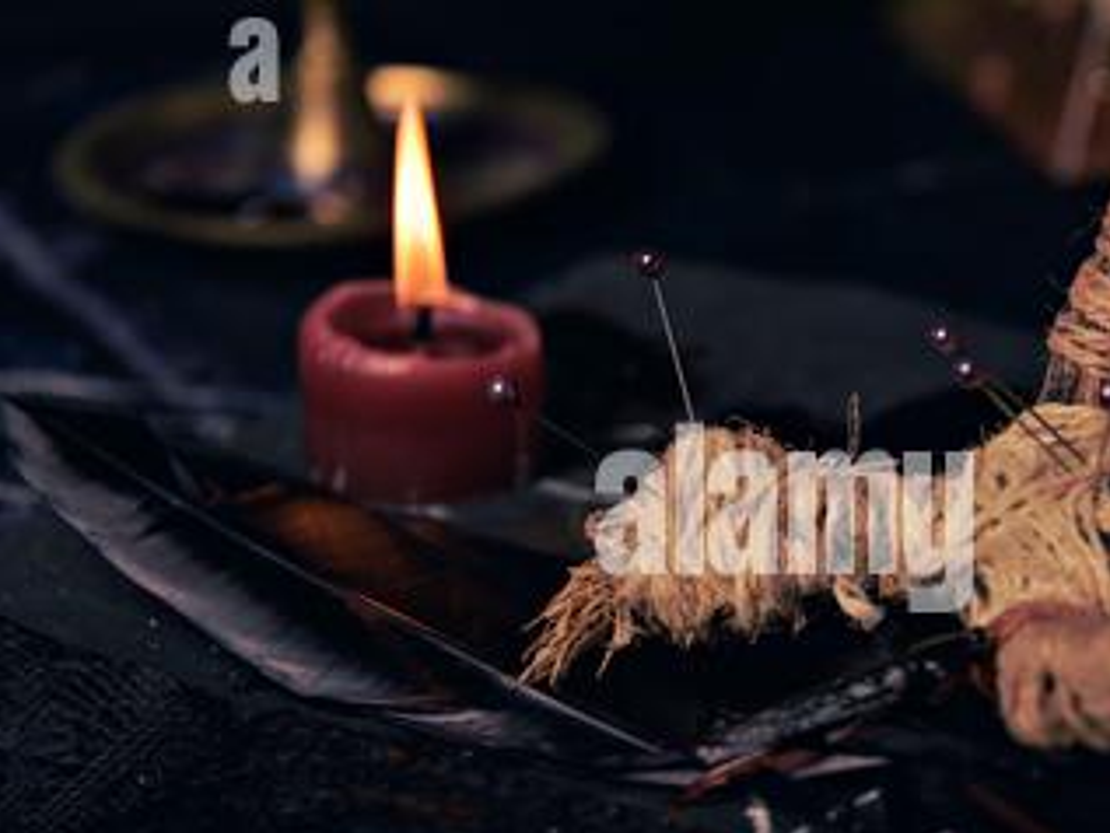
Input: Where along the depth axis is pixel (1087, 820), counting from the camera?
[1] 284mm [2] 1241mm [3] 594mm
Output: 3
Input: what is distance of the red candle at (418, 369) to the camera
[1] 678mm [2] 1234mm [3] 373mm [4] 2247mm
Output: 1
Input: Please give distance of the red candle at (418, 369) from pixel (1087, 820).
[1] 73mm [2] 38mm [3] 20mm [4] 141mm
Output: 4
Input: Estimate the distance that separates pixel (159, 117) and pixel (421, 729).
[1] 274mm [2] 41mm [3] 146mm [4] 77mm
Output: 1
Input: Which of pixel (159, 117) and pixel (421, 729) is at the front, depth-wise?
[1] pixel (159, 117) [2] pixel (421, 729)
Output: 2
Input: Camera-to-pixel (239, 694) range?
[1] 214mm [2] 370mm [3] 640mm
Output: 3
